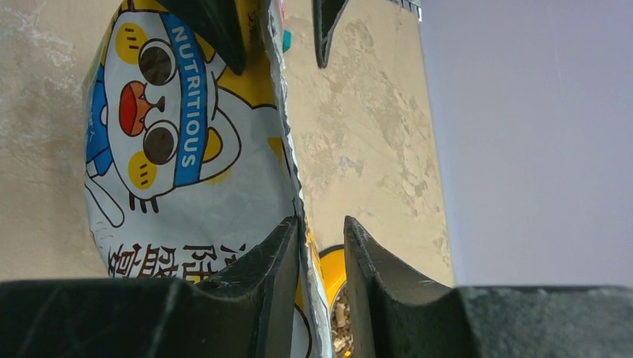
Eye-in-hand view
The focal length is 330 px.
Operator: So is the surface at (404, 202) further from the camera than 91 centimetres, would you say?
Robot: no
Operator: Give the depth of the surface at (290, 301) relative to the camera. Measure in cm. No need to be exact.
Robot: 11 centimetres
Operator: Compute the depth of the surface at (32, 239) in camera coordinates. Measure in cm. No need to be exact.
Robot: 30 centimetres
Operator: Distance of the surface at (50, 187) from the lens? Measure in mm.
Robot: 312 millimetres
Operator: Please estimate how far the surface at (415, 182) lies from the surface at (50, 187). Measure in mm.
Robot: 570 millimetres
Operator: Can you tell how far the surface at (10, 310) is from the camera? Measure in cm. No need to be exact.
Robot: 3 centimetres
